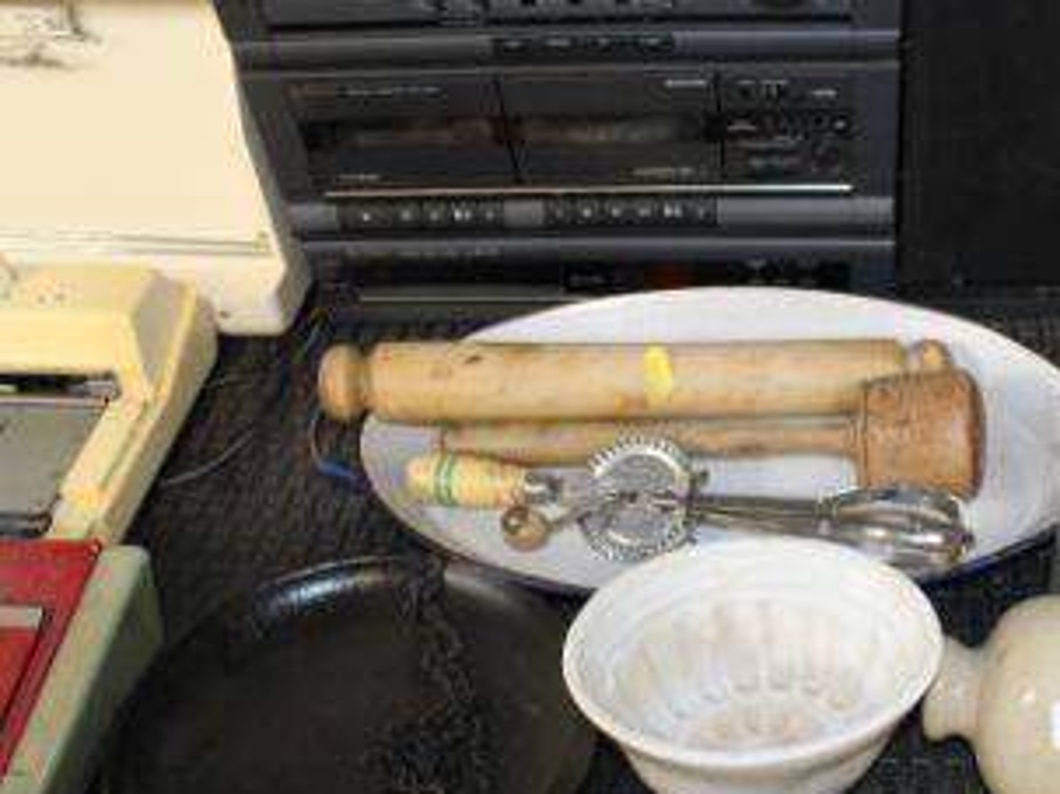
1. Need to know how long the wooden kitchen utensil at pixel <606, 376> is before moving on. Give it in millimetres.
About 365 mm.
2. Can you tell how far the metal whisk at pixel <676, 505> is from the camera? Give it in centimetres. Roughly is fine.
I'd say 122 cm.
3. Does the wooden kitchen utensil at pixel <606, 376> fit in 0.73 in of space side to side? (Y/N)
N
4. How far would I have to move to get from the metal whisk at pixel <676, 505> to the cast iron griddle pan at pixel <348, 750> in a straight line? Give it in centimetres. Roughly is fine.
Around 23 cm, point to point.
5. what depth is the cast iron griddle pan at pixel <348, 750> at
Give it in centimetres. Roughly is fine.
114 cm.
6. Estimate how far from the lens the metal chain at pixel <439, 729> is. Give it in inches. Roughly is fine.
The depth is 44 in.
